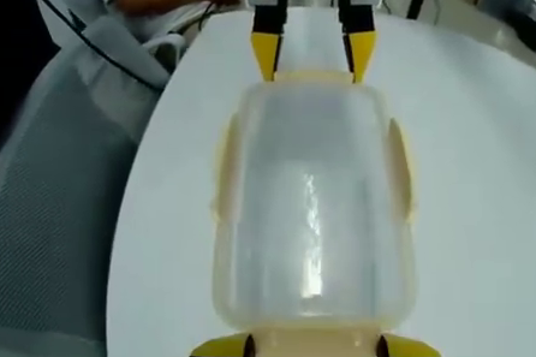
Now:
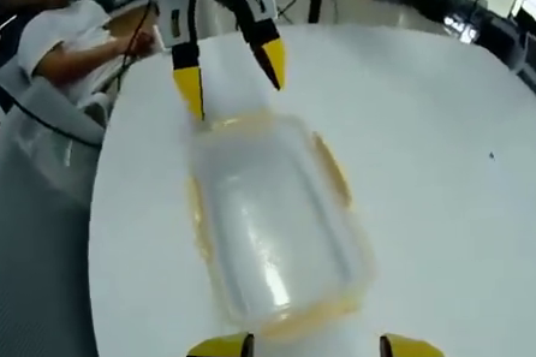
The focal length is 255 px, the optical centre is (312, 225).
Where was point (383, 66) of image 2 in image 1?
[472, 82]
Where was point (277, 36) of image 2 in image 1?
[371, 28]
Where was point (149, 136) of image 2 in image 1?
[215, 90]
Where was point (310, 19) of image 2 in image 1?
[409, 15]
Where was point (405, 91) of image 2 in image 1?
[488, 116]
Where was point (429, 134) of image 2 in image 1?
[500, 169]
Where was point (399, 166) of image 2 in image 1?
[461, 195]
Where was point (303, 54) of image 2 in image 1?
[393, 46]
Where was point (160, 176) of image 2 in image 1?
[216, 134]
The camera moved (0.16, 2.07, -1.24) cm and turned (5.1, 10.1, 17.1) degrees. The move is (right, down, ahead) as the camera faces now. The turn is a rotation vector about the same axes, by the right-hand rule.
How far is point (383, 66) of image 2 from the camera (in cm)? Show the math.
In image 1: (472, 82)
Lens distortion: too large to triangulate
Depth by eye ~ 40.5 cm
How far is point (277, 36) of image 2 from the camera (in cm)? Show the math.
In image 1: (371, 28)
Lens distortion: too large to triangulate
Depth by eye ~ 17.8 cm
